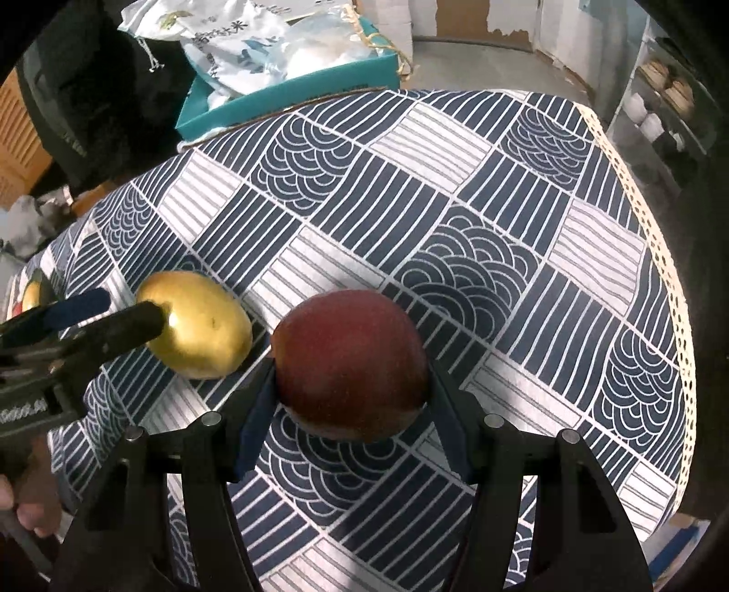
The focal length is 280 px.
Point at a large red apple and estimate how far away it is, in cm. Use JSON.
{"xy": [347, 350], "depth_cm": 9.8}
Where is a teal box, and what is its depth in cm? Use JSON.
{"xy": [373, 73], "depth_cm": 30.2}
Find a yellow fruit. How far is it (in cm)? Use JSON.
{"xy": [206, 340], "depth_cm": 13.1}
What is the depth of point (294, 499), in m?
0.129
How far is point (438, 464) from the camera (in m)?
0.127
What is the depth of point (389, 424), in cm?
9.8
